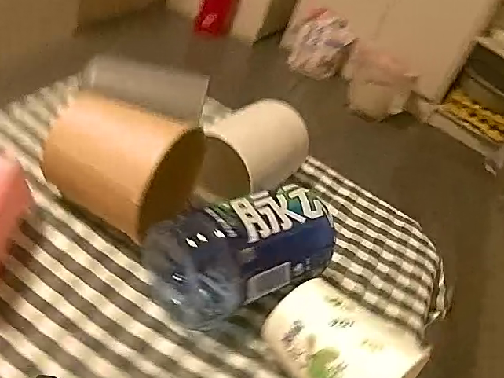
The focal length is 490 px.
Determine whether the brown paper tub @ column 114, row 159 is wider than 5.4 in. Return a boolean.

false

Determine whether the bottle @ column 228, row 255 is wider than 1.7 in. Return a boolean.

true

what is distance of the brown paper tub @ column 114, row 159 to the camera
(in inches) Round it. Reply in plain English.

11 in.

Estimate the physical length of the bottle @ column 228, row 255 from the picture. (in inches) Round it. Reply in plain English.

About 5 in.

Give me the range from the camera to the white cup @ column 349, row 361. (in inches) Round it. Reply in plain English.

About 10 in.

